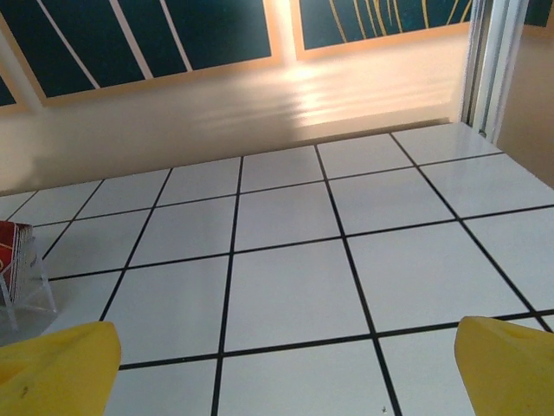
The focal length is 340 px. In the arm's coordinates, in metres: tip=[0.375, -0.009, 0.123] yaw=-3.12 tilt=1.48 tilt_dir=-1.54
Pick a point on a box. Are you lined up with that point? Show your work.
Box: pixel (16, 260)
Spot straight below the gripper: below the picture
Error right in the picture ≈ -0.200 m
Error up in the picture ≈ 0.127 m
Picture right, in the arm's axes = (cos(yaw), sin(yaw)) = (cos(-3.12), sin(-3.12)) = (-1.000, -0.022)
Picture up, in the arm's axes = (-sin(yaw), cos(yaw)) = (0.022, -1.000)
Move = error right × picture right + error up × picture up = -0.200 × (-1.000, -0.022) + 0.127 × (0.022, -1.000) = (0.203, -0.123) m
Goal = tip + move = (0.375, -0.009) + (0.203, -0.123) = (0.578, -0.132) m
Length of the move = √(0.203² + (-0.123)²) = 0.237 m
Lined up (within 0.02 m)? 0.237 ≥ 0.02, so no
